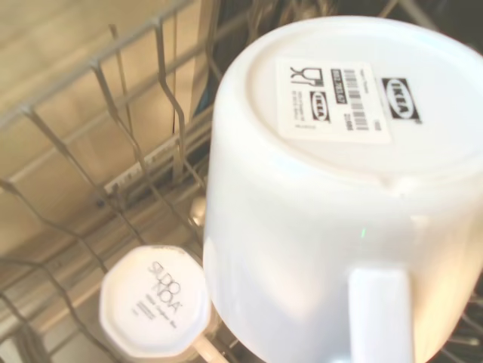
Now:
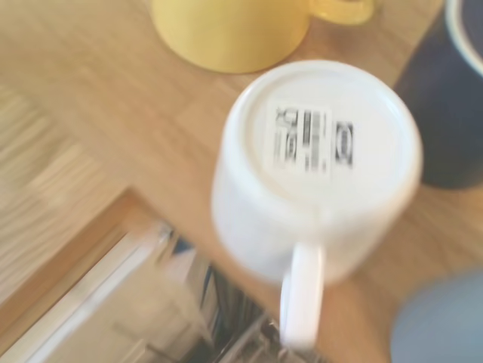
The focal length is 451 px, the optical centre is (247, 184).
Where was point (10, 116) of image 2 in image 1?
out of view
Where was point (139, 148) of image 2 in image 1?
out of view
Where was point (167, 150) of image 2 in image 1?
out of view
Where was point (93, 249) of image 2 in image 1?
out of view
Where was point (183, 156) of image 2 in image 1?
out of view
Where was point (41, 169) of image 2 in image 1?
out of view
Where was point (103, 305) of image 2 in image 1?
out of view
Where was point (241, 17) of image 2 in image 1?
out of view
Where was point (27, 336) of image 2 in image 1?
out of view
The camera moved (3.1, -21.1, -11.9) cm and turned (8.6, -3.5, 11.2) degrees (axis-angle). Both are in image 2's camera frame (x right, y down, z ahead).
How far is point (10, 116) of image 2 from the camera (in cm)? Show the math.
Same point in image 1: out of view, so can't triangulate
Depth by eye ≈ 28.5 cm
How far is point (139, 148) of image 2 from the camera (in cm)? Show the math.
Same point in image 1: out of view, so can't triangulate
Depth by eye ≈ 28.0 cm
